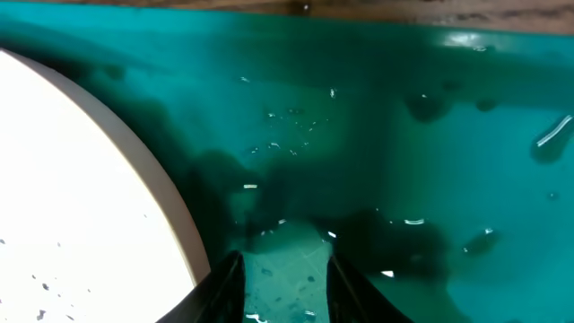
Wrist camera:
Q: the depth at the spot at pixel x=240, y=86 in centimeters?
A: about 8.9 centimetres
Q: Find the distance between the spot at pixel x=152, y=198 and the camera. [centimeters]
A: about 9.3 centimetres
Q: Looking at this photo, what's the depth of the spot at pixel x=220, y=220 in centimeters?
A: about 10.5 centimetres
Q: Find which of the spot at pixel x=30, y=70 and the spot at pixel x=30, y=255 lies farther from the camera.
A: the spot at pixel x=30, y=255
